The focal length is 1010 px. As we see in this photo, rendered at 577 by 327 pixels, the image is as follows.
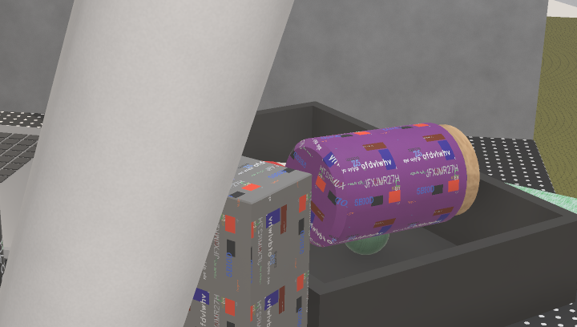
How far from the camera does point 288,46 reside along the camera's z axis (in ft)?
4.30

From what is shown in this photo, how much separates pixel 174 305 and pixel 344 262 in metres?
0.61

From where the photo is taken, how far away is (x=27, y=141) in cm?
114.4

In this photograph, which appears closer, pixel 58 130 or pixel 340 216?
pixel 58 130

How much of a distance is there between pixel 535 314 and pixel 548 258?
0.05 meters

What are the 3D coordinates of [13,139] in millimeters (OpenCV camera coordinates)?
(-312, -27, 1148)

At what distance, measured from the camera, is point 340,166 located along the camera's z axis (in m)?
0.78

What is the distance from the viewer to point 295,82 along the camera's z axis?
132.4cm

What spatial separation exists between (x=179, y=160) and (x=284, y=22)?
0.145ft

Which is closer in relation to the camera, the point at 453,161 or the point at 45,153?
the point at 45,153

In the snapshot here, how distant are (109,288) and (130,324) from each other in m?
0.01

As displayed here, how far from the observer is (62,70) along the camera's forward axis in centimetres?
26.2

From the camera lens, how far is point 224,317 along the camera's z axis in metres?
0.61

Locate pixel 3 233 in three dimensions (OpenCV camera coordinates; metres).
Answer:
(-0.254, 0.063, 0.905)

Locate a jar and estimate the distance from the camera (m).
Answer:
(385, 180), 0.795 m

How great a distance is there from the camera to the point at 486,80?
1297mm

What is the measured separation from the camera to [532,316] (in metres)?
0.80

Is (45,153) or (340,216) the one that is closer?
(45,153)
